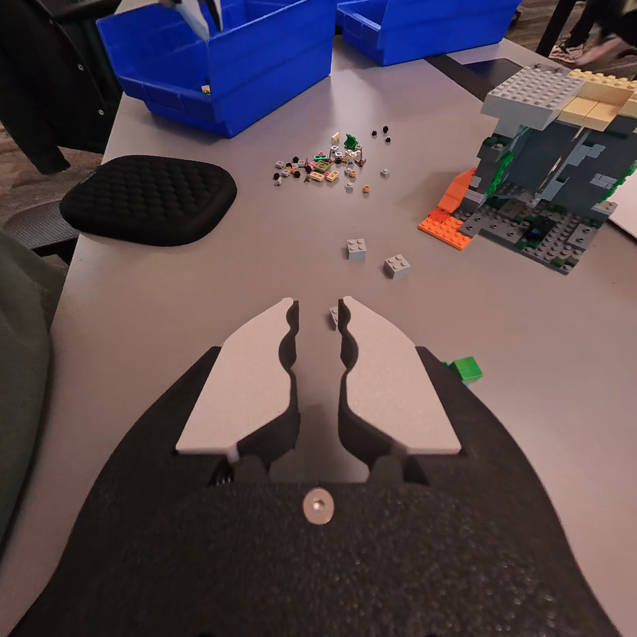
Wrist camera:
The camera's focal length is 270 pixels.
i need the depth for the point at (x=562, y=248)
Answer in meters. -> It's roughly 0.242 meters from the lens.
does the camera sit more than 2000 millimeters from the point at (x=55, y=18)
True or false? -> False
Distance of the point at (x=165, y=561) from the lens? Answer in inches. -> It's 1.7 inches away.
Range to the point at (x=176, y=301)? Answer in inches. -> It's 9.2 inches away.
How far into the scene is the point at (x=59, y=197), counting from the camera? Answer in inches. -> About 61.9 inches.
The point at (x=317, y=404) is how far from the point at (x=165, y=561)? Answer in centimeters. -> Estimated: 14.4 centimeters.
